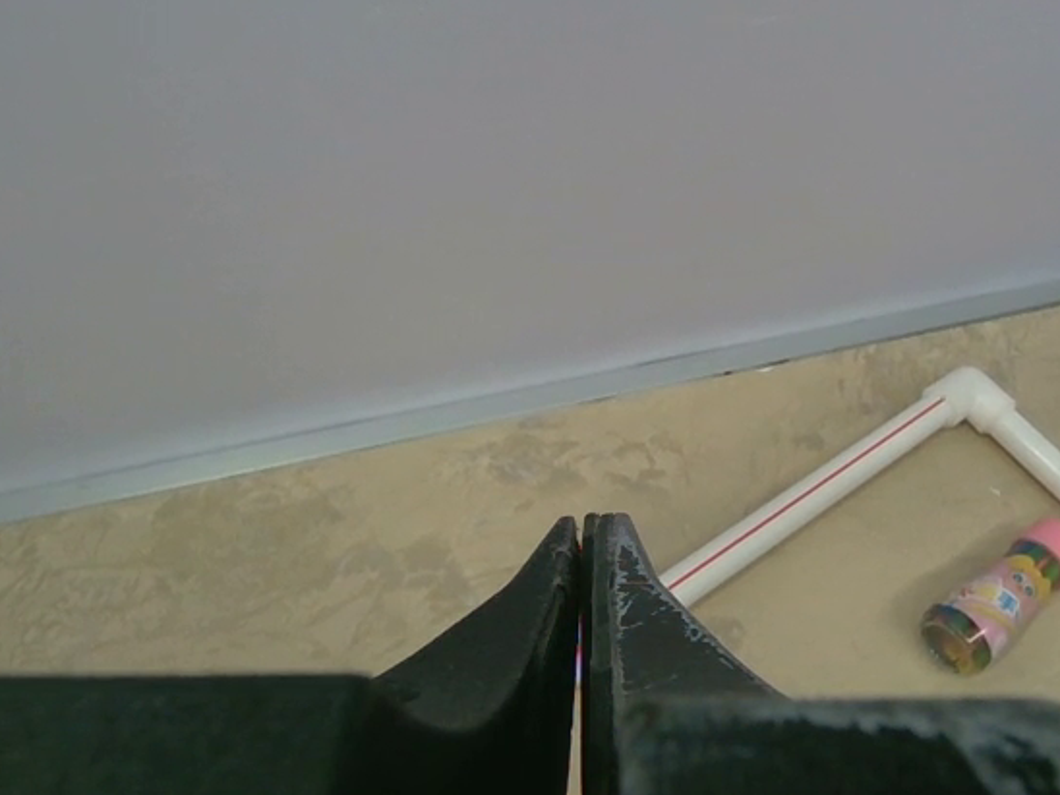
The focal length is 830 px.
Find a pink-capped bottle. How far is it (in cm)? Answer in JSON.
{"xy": [1004, 600], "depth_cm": 48.7}
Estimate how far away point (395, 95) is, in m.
0.394
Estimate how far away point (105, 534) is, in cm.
50.0
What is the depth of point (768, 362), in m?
0.631
